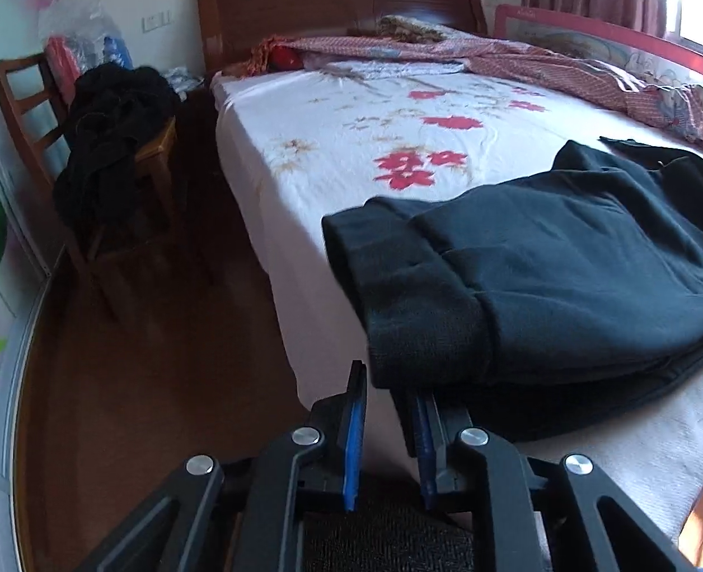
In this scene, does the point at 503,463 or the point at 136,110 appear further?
the point at 136,110

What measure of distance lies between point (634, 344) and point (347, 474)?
0.418ft

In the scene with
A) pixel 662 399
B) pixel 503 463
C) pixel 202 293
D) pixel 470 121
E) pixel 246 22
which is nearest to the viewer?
pixel 503 463

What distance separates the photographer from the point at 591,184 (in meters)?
0.233

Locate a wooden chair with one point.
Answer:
(38, 136)

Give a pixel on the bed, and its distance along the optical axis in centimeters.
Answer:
(339,158), 39.9 centimeters

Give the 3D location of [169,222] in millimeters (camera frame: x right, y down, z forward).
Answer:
(-484, -167, 817)

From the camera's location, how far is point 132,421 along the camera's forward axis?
691 millimetres

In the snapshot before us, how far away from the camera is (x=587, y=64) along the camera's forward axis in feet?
2.605

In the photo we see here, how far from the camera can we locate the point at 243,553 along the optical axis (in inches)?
1.74

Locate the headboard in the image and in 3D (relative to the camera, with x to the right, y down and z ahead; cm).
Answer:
[328,1], at (-16.6, -151.7, 138.5)

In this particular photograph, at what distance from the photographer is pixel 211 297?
96.8 cm

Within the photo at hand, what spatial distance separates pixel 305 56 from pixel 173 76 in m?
0.688

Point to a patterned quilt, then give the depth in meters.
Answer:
(552, 62), 0.872 meters

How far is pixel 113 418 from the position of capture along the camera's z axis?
27.35 inches

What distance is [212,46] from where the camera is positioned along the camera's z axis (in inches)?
50.45

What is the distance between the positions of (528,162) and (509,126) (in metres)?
0.178

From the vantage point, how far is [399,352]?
9.7 cm

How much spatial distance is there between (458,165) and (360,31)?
1.740 meters

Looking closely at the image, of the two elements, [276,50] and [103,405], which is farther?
[276,50]

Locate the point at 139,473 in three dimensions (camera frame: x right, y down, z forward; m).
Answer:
(-0.501, 0.424, 0.600)
